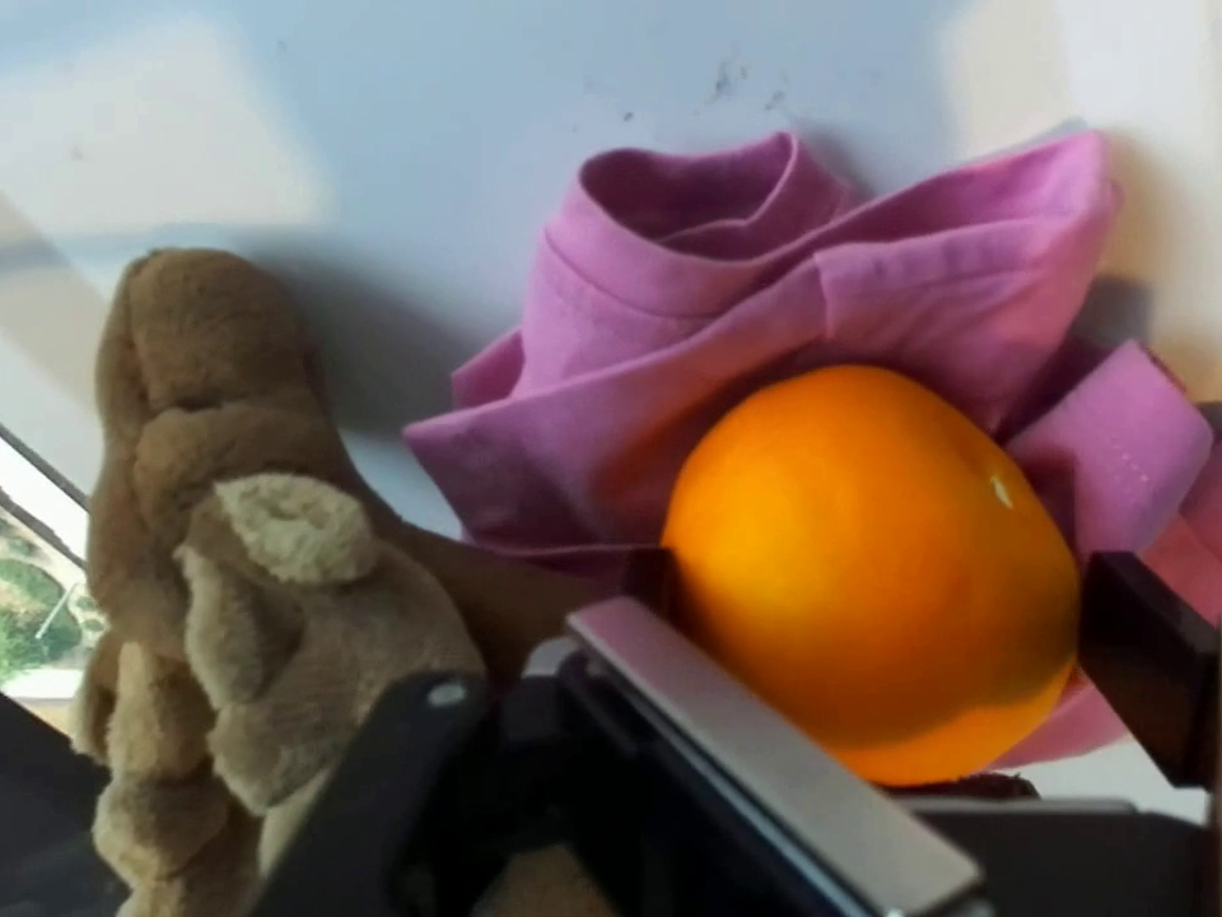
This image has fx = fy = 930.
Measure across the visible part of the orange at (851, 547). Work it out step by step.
True size ~ 7.3 cm
Edges: (714, 427), (1045, 717)
Apparent size = sqrt((1045 - 714)**2 + (717 - 427)**2) = 440 px
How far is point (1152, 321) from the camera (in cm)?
18.4
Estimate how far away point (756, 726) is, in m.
0.095
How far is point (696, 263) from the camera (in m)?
0.146
